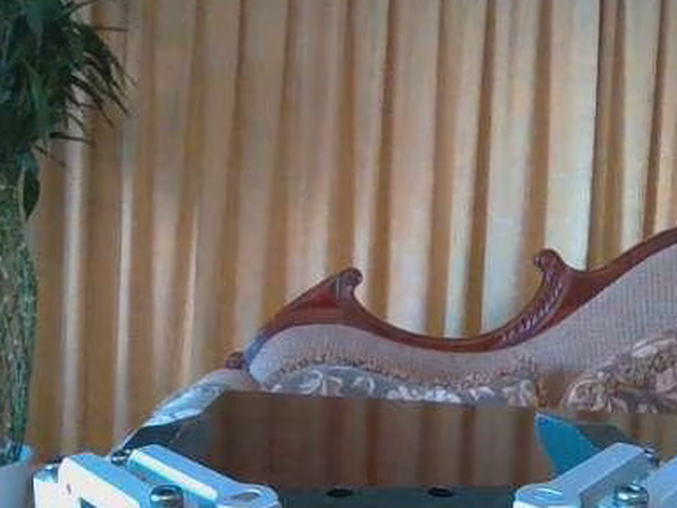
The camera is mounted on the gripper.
Q1. Hey, which is nearer the camera, the spot at (x=304, y=240) or the spot at (x=32, y=164)?
A1. the spot at (x=32, y=164)

Q2. Range to the spot at (x=580, y=9) in feet? Roughly is fine. Say it as you would aloud.
A2. eight feet

Q3. Guess how far the spot at (x=291, y=327) is from the lens. (Unit: feet) Roughly is fine. Say it as you would aloud.
A3. six feet

Q4. distance from camera to the spot at (x=129, y=334) in feet? Roughly is fine. Say it as you would aloud.
A4. eight feet

Q5. Based on this photo, what's the distance between the spot at (x=32, y=164) and the spot at (x=291, y=327) in feet? Roughly is fine. Say it as you would aloud.
A5. three feet

Q6. Let me know the depth of the spot at (x=572, y=233). (Unit: feet) Roughly is fine. Say it as you would aloud.
A6. eight feet

